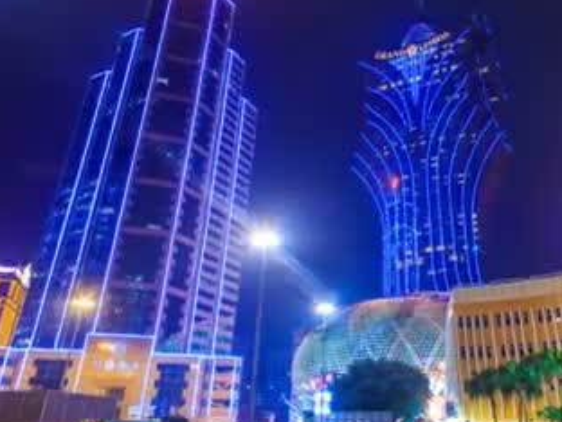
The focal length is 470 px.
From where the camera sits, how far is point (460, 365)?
233 feet

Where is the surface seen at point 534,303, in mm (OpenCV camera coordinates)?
(40292, 14793, 68282)

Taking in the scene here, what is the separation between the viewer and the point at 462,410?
225 ft

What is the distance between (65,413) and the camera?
33734mm

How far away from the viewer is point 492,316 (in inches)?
2805

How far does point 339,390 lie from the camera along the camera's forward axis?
68.4 m

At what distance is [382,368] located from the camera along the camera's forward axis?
6605 centimetres

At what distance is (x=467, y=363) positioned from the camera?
70518 millimetres

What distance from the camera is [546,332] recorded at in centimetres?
6536

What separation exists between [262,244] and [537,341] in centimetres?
6232

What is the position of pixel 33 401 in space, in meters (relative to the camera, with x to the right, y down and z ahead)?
(-14.27, 11.41, 31.82)

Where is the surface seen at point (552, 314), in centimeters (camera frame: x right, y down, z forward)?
(4206, 1611, 6608)

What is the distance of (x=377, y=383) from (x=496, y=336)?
21987 mm

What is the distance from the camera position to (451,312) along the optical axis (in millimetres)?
75414
